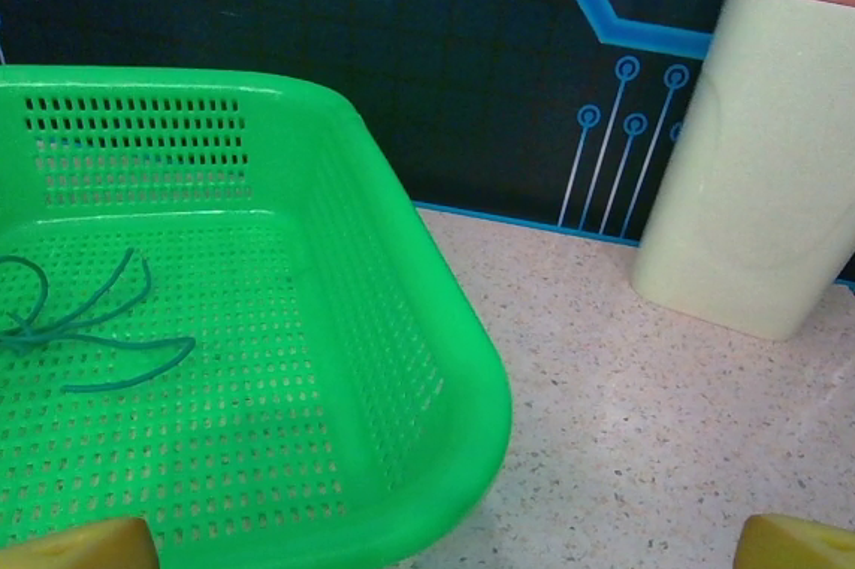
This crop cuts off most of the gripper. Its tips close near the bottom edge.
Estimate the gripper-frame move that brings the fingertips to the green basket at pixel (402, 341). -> Left 1.5 cm, down 3.7 cm, forward 14.4 cm
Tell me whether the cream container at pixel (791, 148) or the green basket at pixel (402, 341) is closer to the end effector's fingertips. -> The green basket
